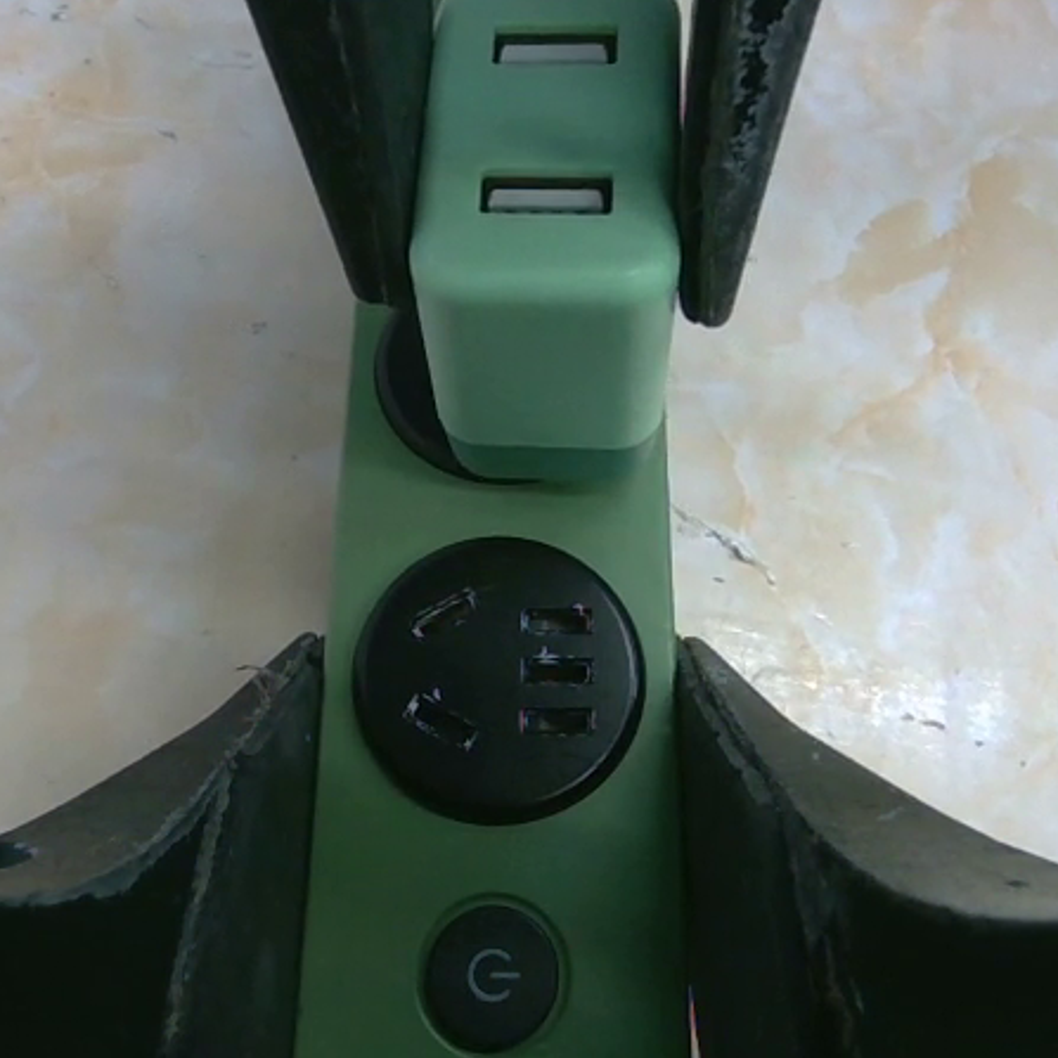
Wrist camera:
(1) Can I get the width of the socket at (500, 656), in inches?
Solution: I'd say 1.4 in.
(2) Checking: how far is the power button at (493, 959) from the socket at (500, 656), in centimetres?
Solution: My estimate is 3.5 cm.
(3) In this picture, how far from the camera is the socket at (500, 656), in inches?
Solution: Estimated at 5.0 in.
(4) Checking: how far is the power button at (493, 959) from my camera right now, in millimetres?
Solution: It's 114 mm away.
